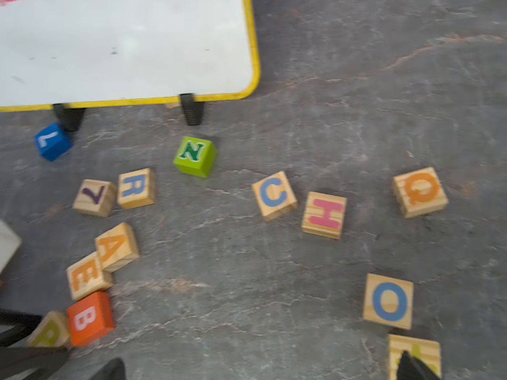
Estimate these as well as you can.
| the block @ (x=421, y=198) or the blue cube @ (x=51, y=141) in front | block |
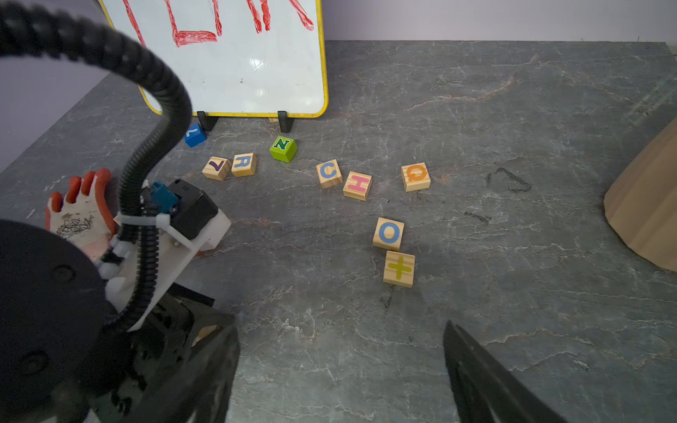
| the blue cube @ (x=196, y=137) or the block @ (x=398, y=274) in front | block |
